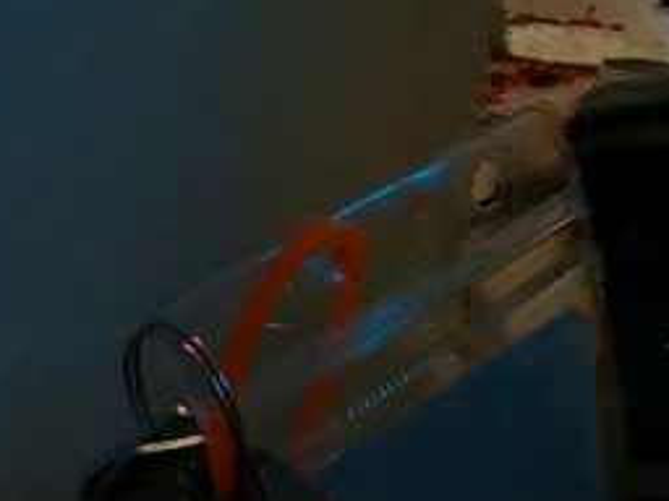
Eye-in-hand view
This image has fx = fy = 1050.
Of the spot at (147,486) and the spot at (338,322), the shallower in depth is the spot at (147,486).
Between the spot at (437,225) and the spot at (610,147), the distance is 9.4 centimeters.
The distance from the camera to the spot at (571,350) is 15.2 centimeters.
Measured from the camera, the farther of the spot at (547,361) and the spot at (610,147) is the spot at (610,147).
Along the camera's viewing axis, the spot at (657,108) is 22.9 centimeters out.
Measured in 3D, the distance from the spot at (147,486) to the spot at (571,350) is 7.7 centimeters.
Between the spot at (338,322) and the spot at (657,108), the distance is 12.6 centimeters.
